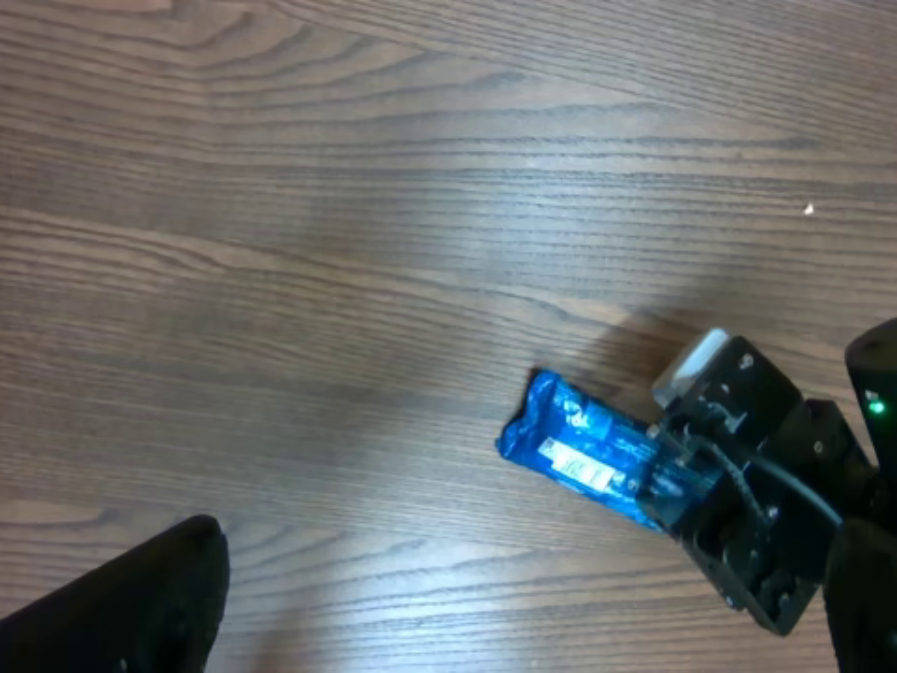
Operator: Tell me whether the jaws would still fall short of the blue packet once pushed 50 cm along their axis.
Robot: No
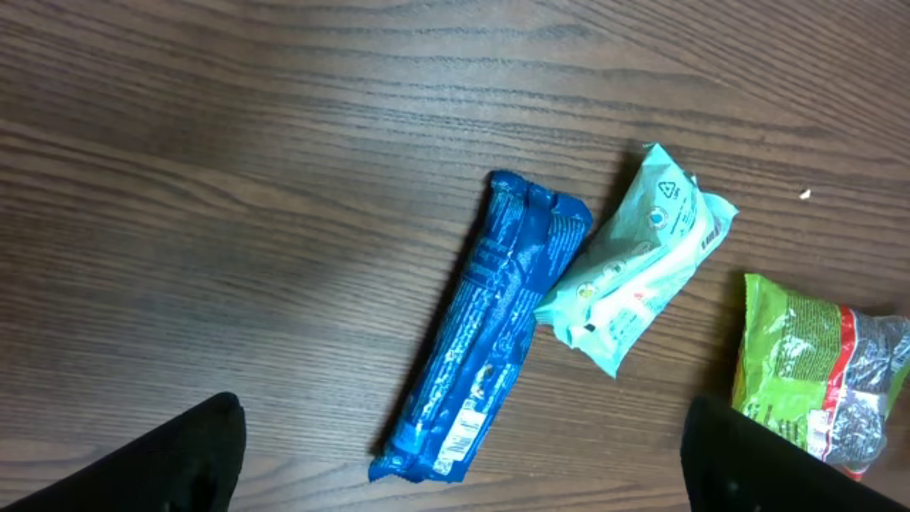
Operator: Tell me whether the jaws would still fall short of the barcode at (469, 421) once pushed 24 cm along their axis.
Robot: No
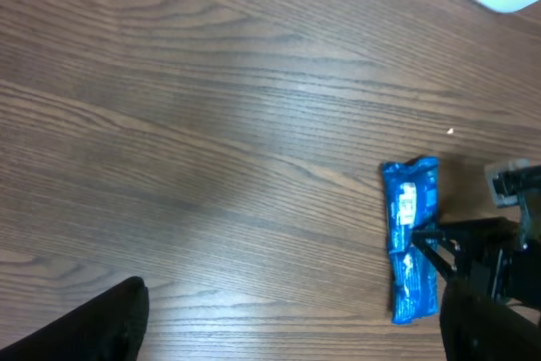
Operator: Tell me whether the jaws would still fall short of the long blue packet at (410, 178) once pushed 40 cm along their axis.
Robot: No
